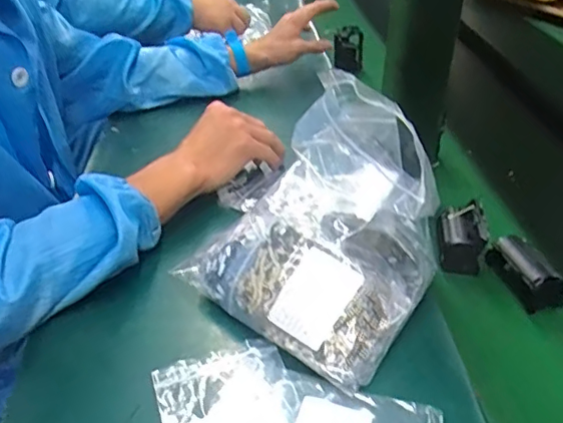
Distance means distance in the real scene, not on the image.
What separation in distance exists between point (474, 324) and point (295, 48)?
0.54m

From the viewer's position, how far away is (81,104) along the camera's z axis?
80.8 cm

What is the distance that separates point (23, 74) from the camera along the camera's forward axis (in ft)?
1.88

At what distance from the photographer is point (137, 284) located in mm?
524

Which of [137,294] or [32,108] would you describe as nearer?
[137,294]

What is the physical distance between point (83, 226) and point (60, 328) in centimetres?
8.9

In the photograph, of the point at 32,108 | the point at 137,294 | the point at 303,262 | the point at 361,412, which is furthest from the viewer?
the point at 32,108

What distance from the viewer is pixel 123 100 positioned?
2.588 ft

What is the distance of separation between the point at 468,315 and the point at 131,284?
0.31 metres

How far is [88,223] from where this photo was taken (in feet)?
1.63

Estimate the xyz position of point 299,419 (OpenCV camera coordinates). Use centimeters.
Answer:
(1.2, 14.5, 39.5)

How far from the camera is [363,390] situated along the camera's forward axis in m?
0.42

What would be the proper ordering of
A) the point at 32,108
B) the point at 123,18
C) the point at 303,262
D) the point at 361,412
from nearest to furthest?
the point at 361,412 < the point at 303,262 < the point at 32,108 < the point at 123,18

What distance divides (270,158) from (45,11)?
0.34 m

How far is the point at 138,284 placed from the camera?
525mm

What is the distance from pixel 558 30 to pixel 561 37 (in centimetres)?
4.2

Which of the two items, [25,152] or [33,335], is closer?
[33,335]

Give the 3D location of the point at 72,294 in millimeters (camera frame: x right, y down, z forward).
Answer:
(-177, 70, 481)

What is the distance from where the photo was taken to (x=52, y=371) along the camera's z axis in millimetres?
440

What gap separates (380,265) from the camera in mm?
475

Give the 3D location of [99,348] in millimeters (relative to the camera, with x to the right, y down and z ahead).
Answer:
(-146, 110, 456)

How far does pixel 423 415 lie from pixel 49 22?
628mm

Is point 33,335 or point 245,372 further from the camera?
point 33,335
